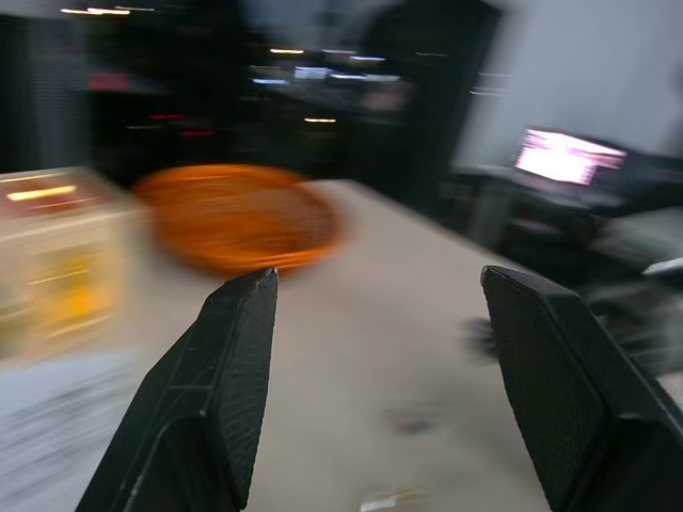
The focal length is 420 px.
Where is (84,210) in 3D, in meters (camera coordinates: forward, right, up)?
(0.369, -0.226, 0.040)

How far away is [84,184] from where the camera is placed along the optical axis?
1.332 ft

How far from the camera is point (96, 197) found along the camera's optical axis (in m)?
0.39

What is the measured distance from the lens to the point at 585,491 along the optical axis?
64 millimetres

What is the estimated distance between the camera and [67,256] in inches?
14.14

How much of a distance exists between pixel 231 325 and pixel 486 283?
64mm

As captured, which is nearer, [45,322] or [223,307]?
[223,307]

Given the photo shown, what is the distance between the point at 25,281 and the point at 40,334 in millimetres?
56

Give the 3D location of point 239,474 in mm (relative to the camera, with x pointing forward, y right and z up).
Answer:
(67, -16, -35)

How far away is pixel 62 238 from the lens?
13.75 inches

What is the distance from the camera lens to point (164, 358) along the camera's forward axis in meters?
0.07

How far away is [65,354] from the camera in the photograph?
0.39m

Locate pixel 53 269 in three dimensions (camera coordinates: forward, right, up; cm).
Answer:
(35.5, -24.4, -1.1)

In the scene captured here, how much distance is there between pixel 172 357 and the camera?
0.218ft

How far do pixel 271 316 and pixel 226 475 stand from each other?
38 mm

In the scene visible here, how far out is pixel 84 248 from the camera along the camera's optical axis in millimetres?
368

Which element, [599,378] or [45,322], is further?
[45,322]

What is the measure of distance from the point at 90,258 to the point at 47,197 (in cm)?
6.5

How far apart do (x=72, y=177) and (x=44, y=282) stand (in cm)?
11.6

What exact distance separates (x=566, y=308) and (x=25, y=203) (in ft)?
1.39
